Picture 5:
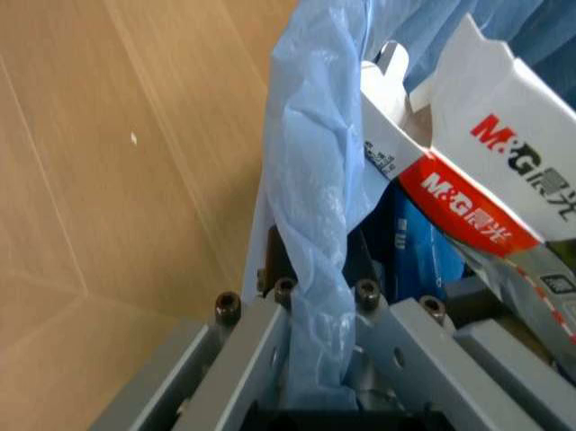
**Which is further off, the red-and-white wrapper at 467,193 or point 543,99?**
Probably the red-and-white wrapper at 467,193.

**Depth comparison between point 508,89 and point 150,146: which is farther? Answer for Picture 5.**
Point 150,146, I'd say.

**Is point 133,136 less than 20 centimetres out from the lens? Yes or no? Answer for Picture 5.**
No.

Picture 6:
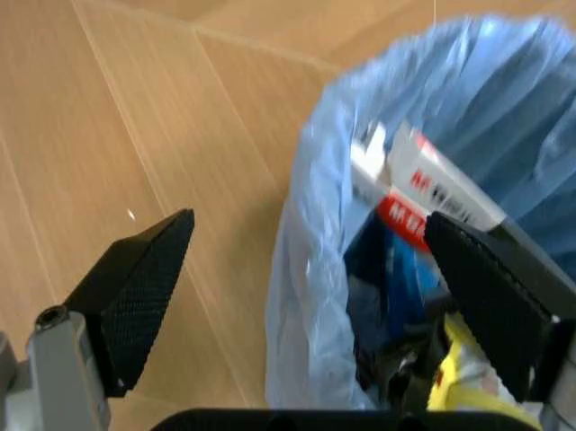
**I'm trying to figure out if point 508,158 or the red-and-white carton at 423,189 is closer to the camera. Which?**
The red-and-white carton at 423,189.

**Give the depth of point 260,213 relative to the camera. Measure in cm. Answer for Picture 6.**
41.4 centimetres.

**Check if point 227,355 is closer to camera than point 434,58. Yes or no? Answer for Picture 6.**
No.

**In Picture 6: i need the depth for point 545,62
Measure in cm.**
Estimated at 18.4 centimetres.

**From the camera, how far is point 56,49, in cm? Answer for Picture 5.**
Approximately 42.1 centimetres.

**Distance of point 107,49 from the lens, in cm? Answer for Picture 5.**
Looks like 42.5 centimetres.

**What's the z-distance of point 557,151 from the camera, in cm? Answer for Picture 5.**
Roughly 10.4 centimetres from the viewpoint.

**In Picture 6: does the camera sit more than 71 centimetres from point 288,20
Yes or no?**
No.

